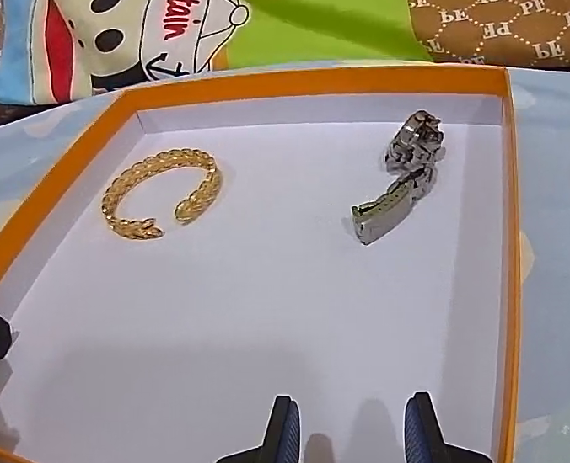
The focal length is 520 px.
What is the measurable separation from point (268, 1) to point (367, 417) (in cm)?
32.9

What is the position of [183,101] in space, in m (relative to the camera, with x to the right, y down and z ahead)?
(-0.058, -0.073, 0.284)

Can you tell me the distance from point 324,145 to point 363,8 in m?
0.152

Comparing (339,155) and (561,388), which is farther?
(339,155)

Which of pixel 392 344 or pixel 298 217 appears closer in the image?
pixel 392 344

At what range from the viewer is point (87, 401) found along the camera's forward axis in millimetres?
169

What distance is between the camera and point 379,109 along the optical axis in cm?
25.0

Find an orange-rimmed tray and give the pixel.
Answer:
[512,259]

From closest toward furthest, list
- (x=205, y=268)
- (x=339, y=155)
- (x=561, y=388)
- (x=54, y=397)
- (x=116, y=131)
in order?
(x=561, y=388)
(x=54, y=397)
(x=205, y=268)
(x=339, y=155)
(x=116, y=131)

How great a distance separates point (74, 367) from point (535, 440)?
0.524 feet

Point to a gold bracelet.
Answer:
[162, 198]

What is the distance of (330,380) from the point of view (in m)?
0.155

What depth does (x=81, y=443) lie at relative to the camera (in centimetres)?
15.6

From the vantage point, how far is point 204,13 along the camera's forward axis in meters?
0.389

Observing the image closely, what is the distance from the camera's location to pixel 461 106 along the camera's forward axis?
0.765ft

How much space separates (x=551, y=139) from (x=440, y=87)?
0.058 meters

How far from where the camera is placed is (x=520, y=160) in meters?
0.211

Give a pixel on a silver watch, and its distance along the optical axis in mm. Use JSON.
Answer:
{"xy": [402, 181], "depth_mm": 204}

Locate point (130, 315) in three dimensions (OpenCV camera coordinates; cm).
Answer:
(-6.1, 3.1, 19.6)

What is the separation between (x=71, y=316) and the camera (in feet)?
0.668
